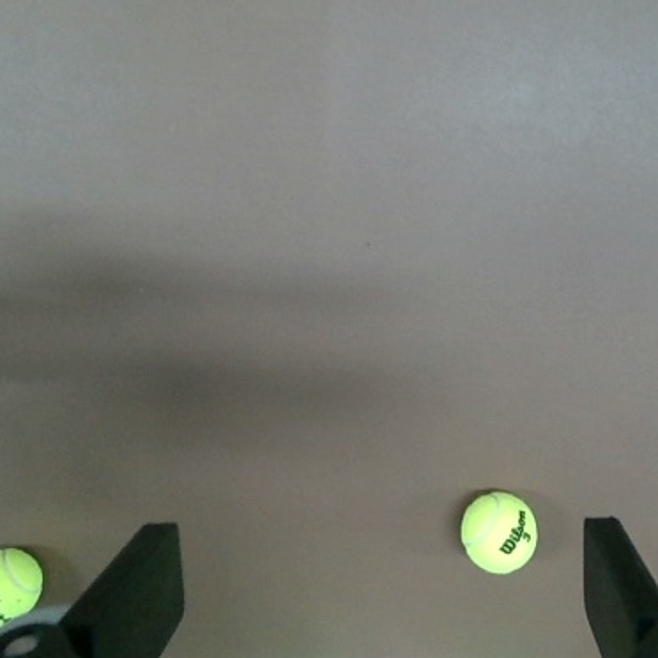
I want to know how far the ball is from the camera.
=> about 59.0 cm
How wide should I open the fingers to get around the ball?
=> about 6.9 cm
